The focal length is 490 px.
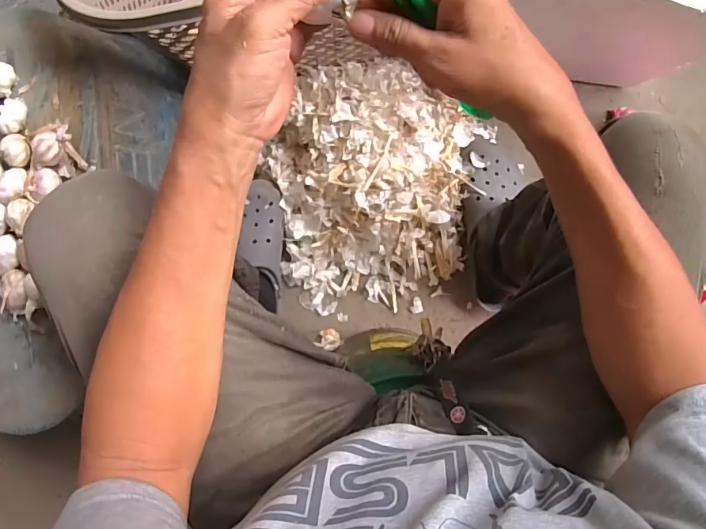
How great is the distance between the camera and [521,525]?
0.238 metres

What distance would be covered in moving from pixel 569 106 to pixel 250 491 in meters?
0.372

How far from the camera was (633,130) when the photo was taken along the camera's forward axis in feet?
1.109

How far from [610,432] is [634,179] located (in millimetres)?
210

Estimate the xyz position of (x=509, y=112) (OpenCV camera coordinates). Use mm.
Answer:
(89, -90, 259)

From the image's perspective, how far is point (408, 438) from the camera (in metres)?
0.355

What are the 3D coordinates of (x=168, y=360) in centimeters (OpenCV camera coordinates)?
(-11.5, 5.8, 28.2)

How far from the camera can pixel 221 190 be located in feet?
0.908

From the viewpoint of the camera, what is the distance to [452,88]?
0.261 m

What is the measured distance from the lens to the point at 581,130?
0.250 meters

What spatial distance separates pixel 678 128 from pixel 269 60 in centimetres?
31.7

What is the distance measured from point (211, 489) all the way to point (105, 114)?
442mm

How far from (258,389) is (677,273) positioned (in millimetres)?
326

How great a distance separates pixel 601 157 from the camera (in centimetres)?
25.8

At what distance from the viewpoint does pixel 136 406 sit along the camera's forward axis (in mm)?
277

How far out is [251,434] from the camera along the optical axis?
0.358 meters

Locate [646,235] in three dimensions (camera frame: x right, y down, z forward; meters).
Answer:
(0.185, -0.026, 0.268)
